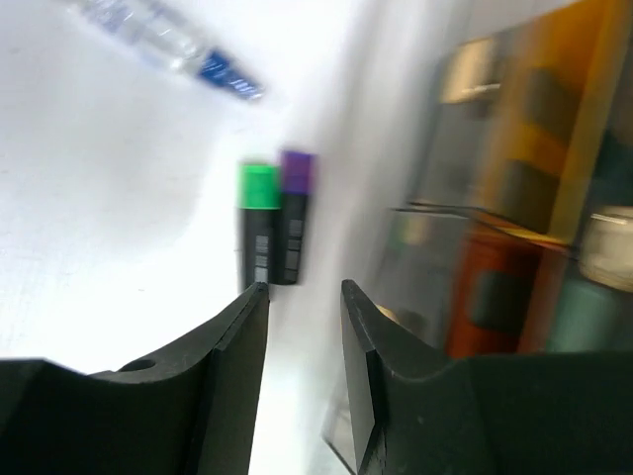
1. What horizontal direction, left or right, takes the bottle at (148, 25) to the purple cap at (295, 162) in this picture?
right
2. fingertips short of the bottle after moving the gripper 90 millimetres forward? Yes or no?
yes
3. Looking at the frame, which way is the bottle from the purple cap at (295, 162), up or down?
up
